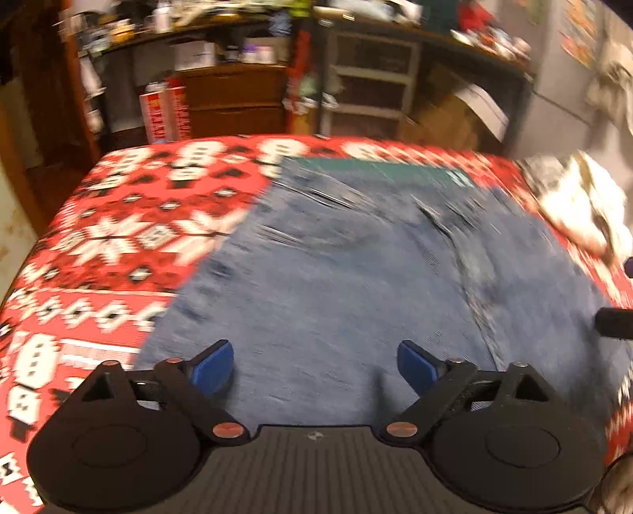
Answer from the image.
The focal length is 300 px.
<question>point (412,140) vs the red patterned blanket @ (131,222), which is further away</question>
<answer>That's point (412,140).</answer>
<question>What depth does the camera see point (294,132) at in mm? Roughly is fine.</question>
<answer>Point (294,132) sits about 1226 mm away.</answer>
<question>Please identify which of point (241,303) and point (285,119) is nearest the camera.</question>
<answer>Point (241,303) is closer.</answer>
